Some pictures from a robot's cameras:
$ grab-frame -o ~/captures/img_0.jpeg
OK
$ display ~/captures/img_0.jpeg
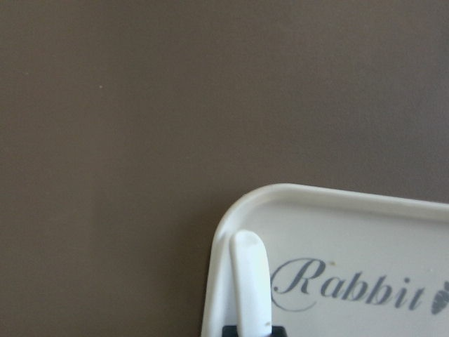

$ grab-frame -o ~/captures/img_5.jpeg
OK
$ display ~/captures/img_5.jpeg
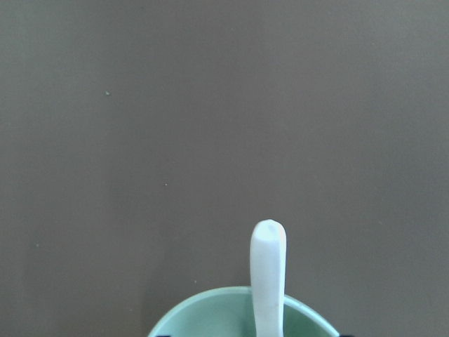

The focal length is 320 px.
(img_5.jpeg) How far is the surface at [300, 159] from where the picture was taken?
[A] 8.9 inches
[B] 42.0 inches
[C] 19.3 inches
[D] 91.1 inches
A

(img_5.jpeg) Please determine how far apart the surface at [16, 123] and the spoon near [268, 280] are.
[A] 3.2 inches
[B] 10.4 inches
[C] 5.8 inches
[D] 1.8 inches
B

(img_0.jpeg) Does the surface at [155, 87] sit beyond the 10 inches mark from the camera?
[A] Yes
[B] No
B

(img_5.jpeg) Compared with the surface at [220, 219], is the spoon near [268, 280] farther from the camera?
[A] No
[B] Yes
A

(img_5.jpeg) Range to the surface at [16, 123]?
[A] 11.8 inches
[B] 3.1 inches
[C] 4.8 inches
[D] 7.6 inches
A

